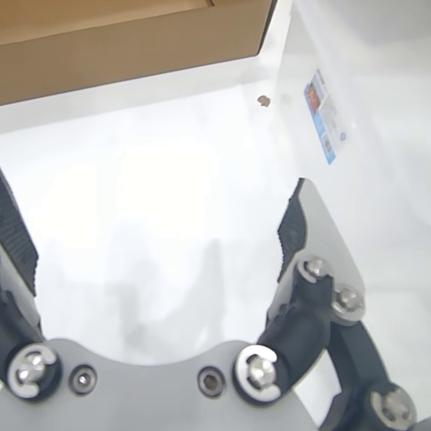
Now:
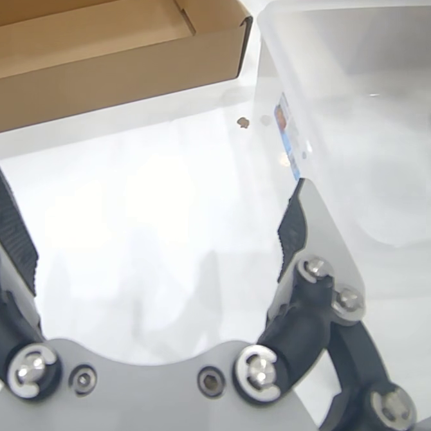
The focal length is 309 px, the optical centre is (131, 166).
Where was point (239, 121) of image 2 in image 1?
[260, 99]
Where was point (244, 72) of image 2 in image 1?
[265, 49]
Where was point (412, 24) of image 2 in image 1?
out of view
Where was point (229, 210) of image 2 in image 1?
[248, 190]
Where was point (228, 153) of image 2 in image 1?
[248, 132]
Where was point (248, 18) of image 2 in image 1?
out of view
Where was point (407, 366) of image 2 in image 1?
out of view
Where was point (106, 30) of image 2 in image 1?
[119, 2]
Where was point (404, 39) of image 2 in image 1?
out of view
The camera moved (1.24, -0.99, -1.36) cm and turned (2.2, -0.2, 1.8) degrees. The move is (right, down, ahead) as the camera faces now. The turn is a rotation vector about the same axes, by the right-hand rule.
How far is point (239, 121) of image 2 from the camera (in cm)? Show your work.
Same point in image 1: (260, 99)
Lens distortion: small
Without the rotation = (260, 99) rotated by (-2.2, 0.2, -1.8) degrees = (258, 107)
Parallax in x = 258 - 239 = 19 px
Pixels from centre = 258 - 131 = 127 px
Depth = (focal length · move right - pixels from centre · move ahead) / parallax = (309 · 1.24 - 127 · (-1.36)) / 19 = (383.16 - (-172.72)) / 19 = 555.88 / 19 = 29.3 cm
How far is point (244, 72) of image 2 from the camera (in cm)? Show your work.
Same point in image 1: (265, 49)
Lens distortion: small
Without the rotation = (265, 49) rotated by (-2.2, 0.2, -1.8) degrees = (261, 58)
Parallax in x = 261 - 244 = 17 px
Pixels from centre = 261 - 131 = 130 px
Depth = (focal length · move right - pixels from centre · move ahead) / parallax = (309 · 1.24 - 130 · (-1.36)) / 17 = (383.16 - (-176.8)) / 17 = 559.96 / 17 = 32.9 cm
